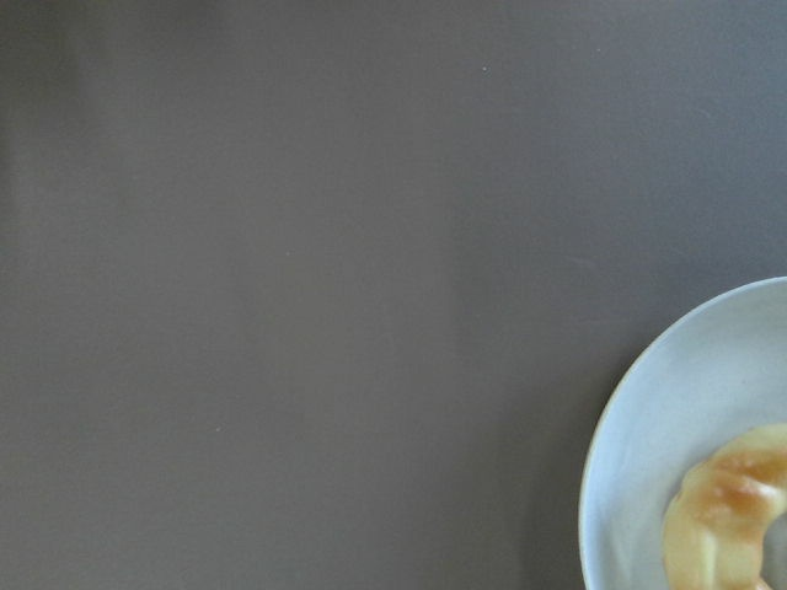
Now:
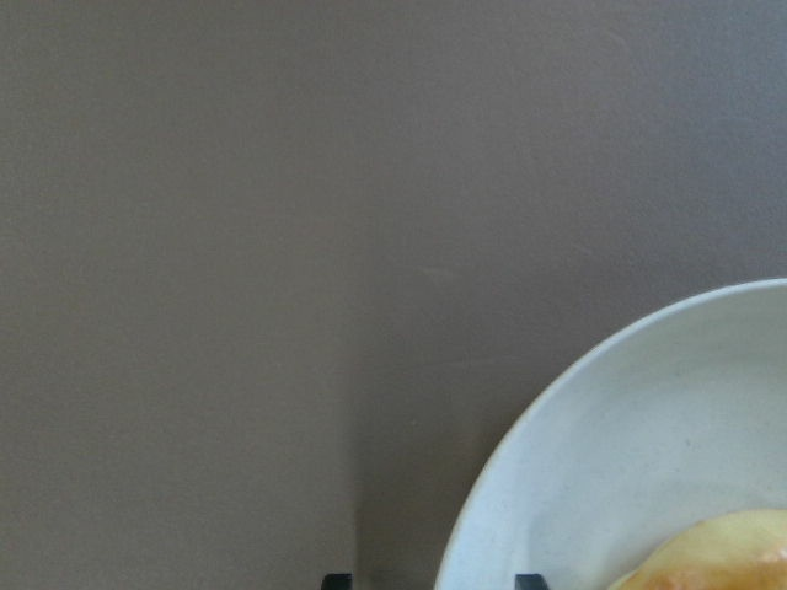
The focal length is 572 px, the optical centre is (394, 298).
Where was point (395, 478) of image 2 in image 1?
[550, 394]
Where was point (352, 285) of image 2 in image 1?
[526, 267]
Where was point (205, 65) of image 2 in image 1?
[437, 120]
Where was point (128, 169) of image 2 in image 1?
[386, 185]
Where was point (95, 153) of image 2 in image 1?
[365, 173]
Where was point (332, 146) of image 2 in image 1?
[517, 177]
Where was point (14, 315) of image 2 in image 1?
[312, 275]
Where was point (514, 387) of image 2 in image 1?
[630, 340]
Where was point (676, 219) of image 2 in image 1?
[741, 235]
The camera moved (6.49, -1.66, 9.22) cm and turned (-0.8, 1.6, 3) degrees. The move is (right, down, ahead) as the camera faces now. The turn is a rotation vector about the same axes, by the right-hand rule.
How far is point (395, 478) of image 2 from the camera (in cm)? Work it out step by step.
Match in image 1: (550, 394)
Lens distortion: small
With the camera's turn undone = (550, 394) rotated by (0.8, -1.6, -3) degrees = (537, 377)
Parallax in x = 537 − 395 = 142 px
Pixels from centre = 537 − 394 = 143 px
Depth = (focal length × move right − pixels from centre × move ahead) / parallax = (572 × 6.49 − 143 × 9.22) / 142 = (3712.28 − 1318.46) / 142 = 2393.82 / 142 = 16.9 cm
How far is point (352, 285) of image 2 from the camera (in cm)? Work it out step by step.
Match in image 1: (526, 267)
Lens distortion: small
With the camera's turn undone = (526, 267) rotated by (0.8, -1.6, -3) degrees = (507, 253)
Parallax in x = 507 − 352 = 155 px
Pixels from centre = 507 − 394 = 113 px
Depth = (focal length × move right − pixels from centre × move ahead) / parallax = (572 × 6.49 − 113 × 9.22) / 155 = (3712.28 − 1041.86) / 155 = 2670.42 / 155 = 17.2 cm
